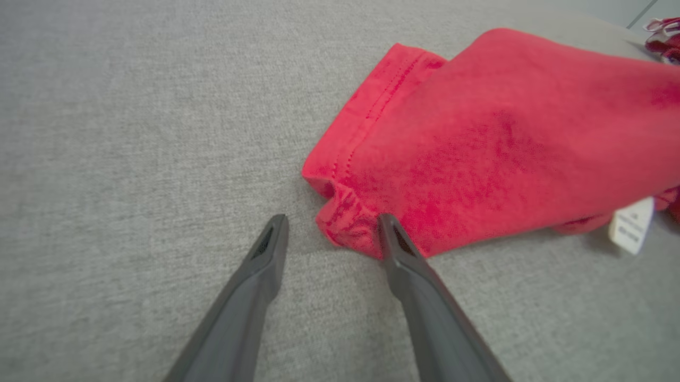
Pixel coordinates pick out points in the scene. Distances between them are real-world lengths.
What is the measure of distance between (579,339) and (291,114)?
0.520 ft

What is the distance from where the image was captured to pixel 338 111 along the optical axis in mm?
132

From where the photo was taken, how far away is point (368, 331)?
0.087m

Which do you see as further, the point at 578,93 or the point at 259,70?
the point at 259,70

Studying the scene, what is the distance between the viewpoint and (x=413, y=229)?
0.345 ft

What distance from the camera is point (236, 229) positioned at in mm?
93

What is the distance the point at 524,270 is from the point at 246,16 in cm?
21.5

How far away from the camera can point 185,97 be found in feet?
0.392

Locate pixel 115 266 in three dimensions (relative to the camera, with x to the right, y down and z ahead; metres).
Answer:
(-0.072, 0.020, 0.081)

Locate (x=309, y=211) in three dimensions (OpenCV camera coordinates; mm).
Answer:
(-12, 3, 103)

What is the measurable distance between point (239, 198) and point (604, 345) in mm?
163

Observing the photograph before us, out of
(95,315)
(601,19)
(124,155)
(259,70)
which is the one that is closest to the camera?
(95,315)

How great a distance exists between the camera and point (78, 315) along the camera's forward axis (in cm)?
7.3

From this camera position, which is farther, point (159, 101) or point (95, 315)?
point (159, 101)

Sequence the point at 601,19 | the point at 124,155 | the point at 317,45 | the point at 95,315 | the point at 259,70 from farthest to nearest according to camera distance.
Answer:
the point at 601,19 → the point at 317,45 → the point at 259,70 → the point at 124,155 → the point at 95,315

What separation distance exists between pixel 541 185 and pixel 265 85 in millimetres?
132

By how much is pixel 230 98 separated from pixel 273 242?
0.080 m

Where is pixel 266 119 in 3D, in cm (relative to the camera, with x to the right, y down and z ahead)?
(-3.4, -3.9, 12.1)

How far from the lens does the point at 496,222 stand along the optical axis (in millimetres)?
103

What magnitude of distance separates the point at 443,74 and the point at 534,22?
0.245 m

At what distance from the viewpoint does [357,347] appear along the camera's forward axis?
8.4 centimetres

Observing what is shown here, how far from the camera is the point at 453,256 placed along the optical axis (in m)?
0.106
